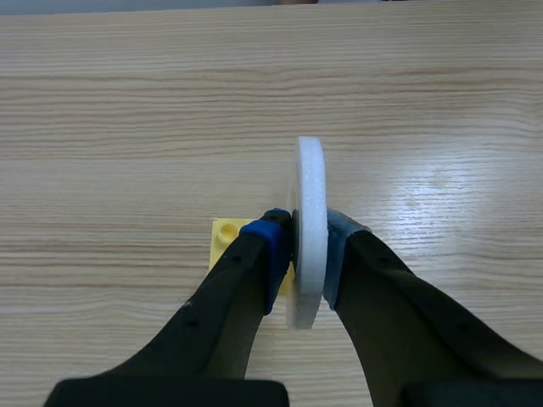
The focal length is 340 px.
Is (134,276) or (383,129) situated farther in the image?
(383,129)

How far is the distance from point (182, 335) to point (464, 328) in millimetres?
66

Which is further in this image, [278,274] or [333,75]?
[333,75]

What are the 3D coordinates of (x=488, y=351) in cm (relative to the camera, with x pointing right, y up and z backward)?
(4.5, -3.0, -6.9)

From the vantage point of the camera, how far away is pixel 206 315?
3.32 inches

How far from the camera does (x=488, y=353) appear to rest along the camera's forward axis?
0.069 m

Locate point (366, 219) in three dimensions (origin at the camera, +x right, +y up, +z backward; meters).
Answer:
(0.056, -0.006, -0.206)

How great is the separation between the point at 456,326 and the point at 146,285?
0.563ft

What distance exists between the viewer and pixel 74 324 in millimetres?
193

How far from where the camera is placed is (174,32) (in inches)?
11.15

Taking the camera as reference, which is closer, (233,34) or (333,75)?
(333,75)

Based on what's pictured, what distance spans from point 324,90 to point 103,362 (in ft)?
0.747

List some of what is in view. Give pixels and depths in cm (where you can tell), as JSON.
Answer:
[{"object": "yellow block", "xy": [222, 238]}, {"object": "white disc", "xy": [310, 181], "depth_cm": 12.3}]

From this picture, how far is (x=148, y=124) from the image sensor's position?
0.808 feet

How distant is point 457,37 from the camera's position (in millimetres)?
260

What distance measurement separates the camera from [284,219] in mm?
146

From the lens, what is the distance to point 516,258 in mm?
191

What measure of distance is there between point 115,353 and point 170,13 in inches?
10.88
